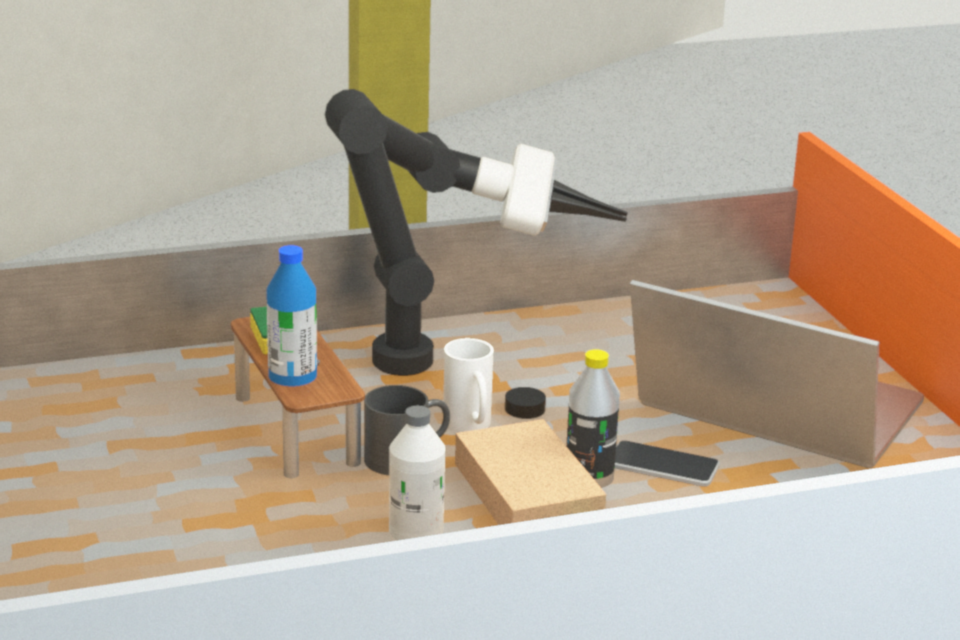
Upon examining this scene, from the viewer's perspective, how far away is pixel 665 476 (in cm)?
241.7

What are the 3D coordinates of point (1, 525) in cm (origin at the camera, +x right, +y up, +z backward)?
(-59.5, -25.6, -227.0)

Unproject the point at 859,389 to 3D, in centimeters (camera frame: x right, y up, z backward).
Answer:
(49.5, -9.1, -238.0)

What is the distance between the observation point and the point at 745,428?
2532mm

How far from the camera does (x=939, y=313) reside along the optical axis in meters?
2.59

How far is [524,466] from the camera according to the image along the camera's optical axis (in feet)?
7.69

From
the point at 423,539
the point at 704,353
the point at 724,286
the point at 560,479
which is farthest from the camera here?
the point at 724,286

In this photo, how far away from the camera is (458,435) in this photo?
7.910 feet

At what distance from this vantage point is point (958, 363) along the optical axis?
8.396ft

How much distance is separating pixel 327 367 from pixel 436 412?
205mm

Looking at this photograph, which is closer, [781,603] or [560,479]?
[781,603]

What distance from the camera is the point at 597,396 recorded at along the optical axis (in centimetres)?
233.8

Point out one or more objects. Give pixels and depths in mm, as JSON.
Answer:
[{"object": "bottle", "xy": [291, 322], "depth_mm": 2344}, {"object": "phone", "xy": [665, 463], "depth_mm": 2441}]

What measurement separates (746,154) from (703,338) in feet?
12.41

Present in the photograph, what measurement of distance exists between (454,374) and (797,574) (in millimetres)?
719

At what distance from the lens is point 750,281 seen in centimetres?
300.5

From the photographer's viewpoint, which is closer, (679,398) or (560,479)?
(560,479)

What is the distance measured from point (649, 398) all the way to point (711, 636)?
73.2 centimetres
